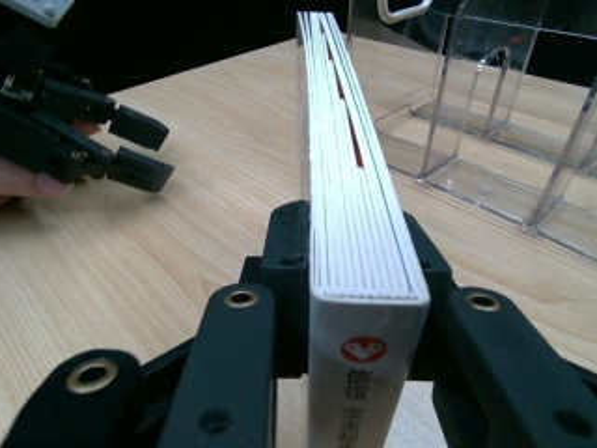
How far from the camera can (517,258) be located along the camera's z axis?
236mm

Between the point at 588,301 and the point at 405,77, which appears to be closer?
the point at 588,301

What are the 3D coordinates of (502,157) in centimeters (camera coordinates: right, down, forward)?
(16.6, -5.4, 32.6)

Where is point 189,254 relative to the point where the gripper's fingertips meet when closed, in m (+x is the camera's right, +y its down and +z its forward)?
(-0.077, 0.012, 0.136)

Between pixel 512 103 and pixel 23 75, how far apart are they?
361 mm

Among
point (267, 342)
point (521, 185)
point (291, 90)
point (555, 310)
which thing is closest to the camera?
point (267, 342)

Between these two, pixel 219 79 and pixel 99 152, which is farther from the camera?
pixel 219 79

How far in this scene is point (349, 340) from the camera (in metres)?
0.07

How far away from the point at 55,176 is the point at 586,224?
1.094ft

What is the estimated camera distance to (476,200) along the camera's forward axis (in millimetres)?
278

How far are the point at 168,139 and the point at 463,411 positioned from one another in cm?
35.1

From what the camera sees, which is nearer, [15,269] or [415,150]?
[15,269]

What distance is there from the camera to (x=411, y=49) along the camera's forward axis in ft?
1.13

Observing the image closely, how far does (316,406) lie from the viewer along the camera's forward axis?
79 millimetres

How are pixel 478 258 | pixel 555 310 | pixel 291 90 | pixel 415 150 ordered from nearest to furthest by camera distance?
pixel 555 310, pixel 478 258, pixel 415 150, pixel 291 90

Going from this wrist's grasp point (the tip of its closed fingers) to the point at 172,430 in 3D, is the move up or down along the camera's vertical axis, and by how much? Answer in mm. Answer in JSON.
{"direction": "down", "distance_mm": 18}

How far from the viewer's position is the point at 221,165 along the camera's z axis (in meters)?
0.33

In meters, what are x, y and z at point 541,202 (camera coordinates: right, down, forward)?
(0.143, -0.013, 0.235)

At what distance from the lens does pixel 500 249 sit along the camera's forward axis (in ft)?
0.79

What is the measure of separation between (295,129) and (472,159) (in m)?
0.16

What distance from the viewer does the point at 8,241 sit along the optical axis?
0.26m

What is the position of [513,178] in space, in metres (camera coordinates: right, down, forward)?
(0.163, -0.034, 0.302)

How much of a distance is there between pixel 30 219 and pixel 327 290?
28.8cm

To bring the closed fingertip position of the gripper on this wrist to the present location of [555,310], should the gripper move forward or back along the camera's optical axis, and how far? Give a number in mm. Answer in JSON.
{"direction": "forward", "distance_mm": 93}

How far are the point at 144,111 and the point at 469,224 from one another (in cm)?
33.4

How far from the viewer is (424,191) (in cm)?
29.2

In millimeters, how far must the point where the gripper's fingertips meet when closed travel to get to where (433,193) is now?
200
